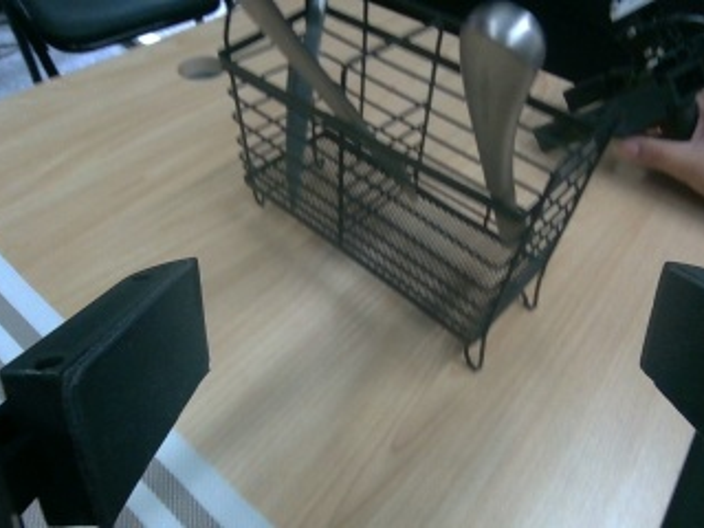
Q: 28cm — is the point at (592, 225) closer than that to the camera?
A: no
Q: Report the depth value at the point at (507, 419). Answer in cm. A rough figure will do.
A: About 26cm from the camera.
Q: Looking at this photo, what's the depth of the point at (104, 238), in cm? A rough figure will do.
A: Roughly 34cm.
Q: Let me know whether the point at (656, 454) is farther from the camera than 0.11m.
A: yes
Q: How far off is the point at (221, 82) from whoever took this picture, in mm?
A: Somewhere near 479mm.
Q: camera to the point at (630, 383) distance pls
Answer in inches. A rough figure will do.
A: It's roughly 11in from the lens.
